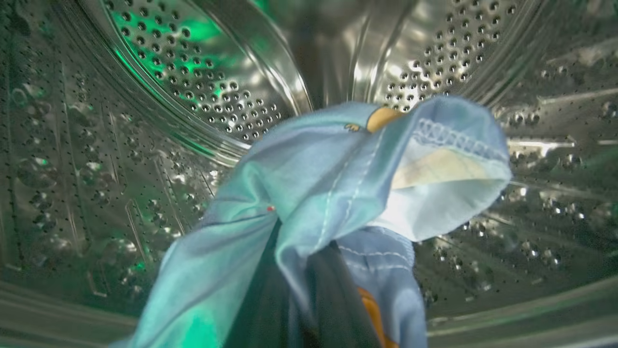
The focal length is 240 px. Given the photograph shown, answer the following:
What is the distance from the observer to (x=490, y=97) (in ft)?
0.84

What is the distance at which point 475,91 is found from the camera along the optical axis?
0.26 metres
